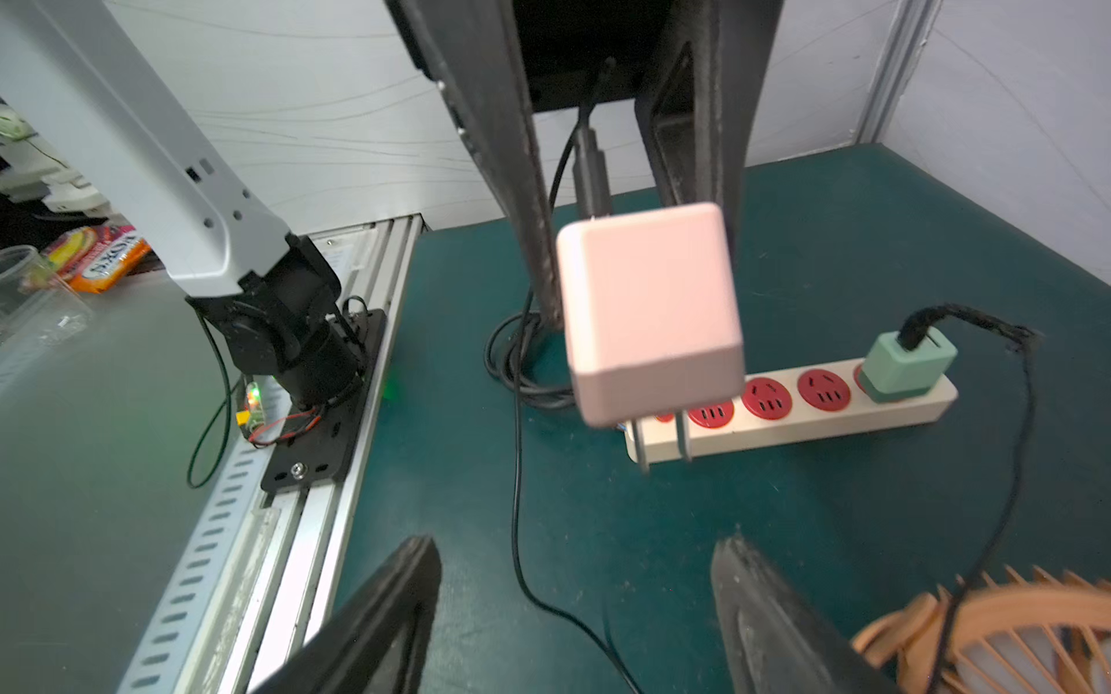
[INFO] the pale pink plug cube - width (centimeters): 3
[INFO] the power strip or the pale pink plug cube farther away: power strip
